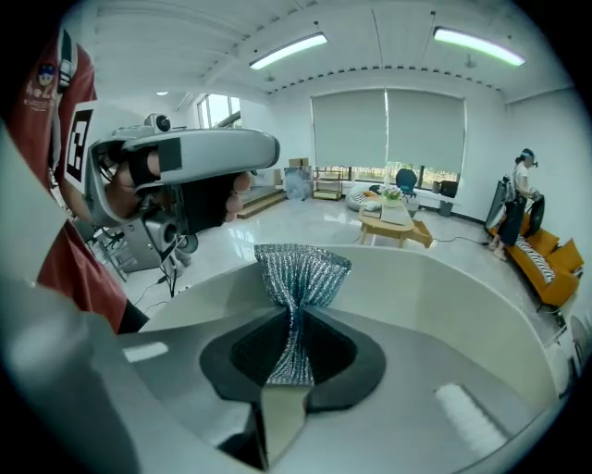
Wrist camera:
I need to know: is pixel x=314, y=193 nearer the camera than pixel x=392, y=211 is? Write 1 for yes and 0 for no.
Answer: 0
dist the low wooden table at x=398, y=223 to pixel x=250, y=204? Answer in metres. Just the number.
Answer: 2.9
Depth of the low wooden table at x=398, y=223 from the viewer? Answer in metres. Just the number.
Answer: 1.0
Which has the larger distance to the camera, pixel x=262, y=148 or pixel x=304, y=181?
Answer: pixel x=304, y=181
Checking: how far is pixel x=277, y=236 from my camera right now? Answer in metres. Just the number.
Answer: 2.0
